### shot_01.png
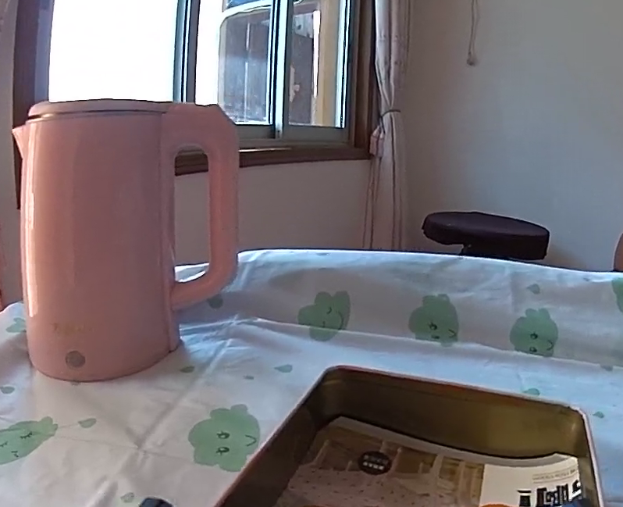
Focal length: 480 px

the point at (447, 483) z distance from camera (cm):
22.6
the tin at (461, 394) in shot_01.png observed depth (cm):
24.5
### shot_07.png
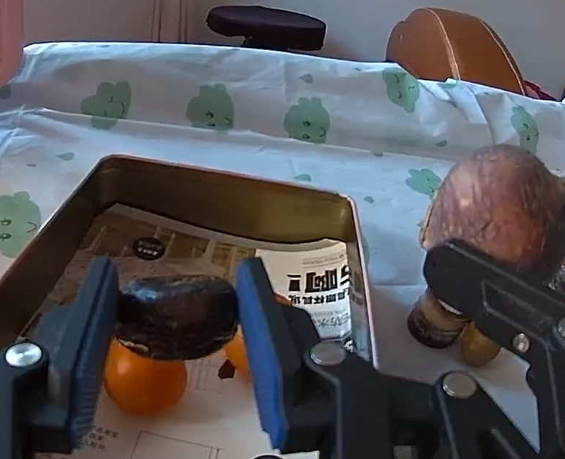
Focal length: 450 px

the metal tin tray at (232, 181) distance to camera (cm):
25.4
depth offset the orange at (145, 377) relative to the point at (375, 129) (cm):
-27.7
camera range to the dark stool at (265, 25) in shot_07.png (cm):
188.7
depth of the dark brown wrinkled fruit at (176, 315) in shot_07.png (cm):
11.4
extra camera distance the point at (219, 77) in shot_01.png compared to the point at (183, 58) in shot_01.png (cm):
22.1
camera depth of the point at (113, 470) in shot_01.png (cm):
23.6
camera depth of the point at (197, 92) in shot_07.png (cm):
39.6
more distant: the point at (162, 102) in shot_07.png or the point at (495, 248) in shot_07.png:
point at (162, 102) in shot_07.png
